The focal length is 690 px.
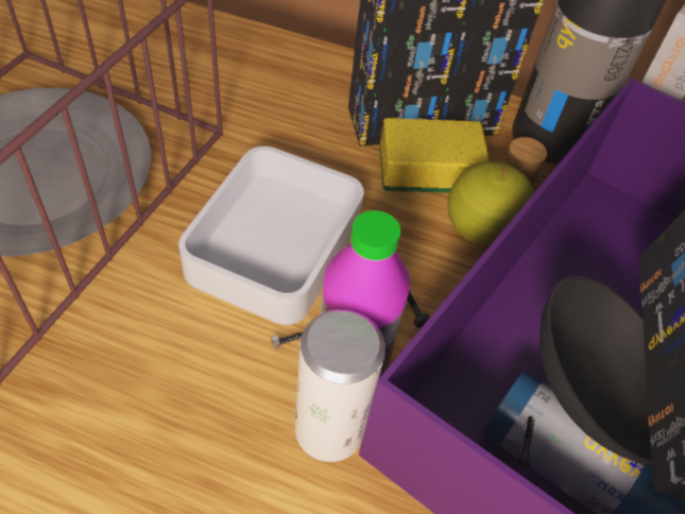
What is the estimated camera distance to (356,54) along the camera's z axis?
700mm

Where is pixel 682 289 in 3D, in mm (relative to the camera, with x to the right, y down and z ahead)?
(234, 22, 486)

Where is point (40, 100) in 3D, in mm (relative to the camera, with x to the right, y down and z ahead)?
(-314, -163, 714)

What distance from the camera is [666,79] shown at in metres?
0.649

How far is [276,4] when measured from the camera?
1.139 meters

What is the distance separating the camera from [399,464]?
48.7cm

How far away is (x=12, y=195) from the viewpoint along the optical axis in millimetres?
647

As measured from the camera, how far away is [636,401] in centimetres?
51.5

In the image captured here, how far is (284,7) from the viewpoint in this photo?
113.9cm

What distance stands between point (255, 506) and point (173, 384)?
0.117m

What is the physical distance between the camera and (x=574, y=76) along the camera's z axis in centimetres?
65.4

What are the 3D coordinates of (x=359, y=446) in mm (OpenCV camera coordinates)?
(13, 143, 524)

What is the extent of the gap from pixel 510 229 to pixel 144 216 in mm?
332

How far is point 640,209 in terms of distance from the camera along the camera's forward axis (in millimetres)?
702

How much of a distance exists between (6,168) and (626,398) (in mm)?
588

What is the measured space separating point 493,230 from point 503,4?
0.666 ft
